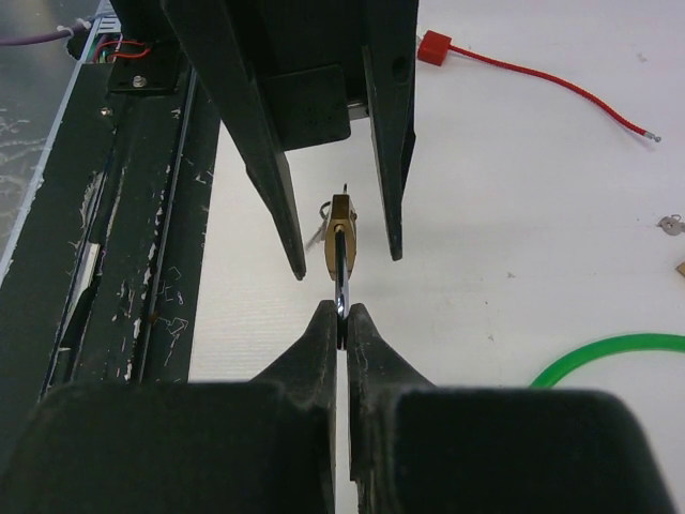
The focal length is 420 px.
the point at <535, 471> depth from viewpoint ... 3 cm.
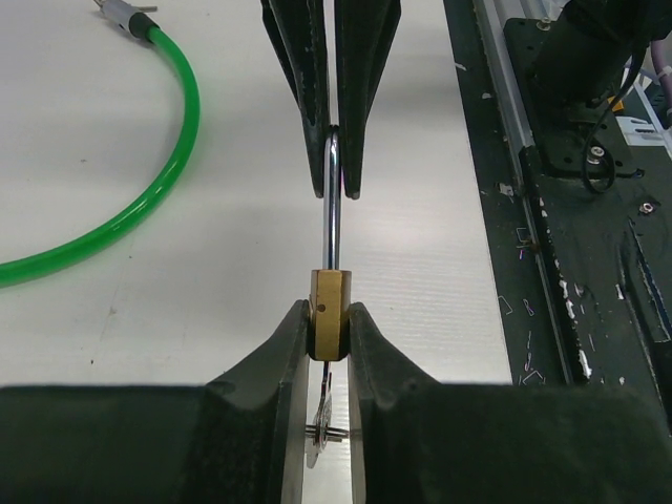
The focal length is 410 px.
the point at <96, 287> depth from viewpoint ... 25 cm.
